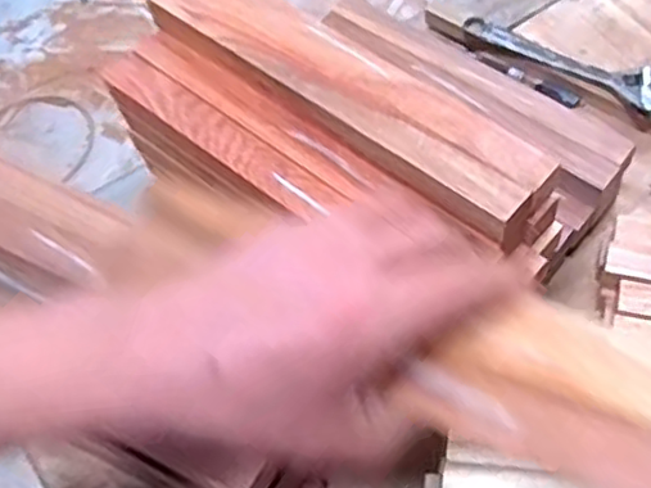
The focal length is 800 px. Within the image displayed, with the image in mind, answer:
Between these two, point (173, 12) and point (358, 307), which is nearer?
point (358, 307)

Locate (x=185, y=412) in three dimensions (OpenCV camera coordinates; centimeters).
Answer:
(-4.8, 5.9, 28.4)

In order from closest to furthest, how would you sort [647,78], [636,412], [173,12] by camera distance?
[636,412] < [173,12] < [647,78]

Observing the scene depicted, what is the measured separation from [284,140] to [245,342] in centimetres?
30.7

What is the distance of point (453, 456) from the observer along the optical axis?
49.2 centimetres

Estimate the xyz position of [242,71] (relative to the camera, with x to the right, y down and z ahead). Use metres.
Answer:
(-0.058, -0.122, 0.579)

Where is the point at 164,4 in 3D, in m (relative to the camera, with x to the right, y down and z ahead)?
(-0.116, -0.175, 0.606)

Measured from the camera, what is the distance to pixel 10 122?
1.82 meters

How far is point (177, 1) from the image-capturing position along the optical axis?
1.990 ft

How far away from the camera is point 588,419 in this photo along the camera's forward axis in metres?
0.29

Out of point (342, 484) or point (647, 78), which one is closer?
point (342, 484)

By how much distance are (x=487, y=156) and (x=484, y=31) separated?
38.7 centimetres

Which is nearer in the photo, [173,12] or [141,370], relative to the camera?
[141,370]

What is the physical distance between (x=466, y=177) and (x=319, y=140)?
119 mm

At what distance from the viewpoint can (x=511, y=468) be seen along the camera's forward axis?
484 mm

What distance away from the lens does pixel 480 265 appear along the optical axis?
303mm

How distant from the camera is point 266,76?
22.41 inches

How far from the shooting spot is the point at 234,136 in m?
0.58

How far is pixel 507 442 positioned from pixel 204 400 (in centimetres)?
11.7

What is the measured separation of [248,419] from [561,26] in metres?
0.72

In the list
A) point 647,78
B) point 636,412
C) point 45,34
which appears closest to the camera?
point 636,412

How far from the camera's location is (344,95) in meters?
0.54

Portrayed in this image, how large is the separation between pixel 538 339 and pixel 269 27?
0.37 metres
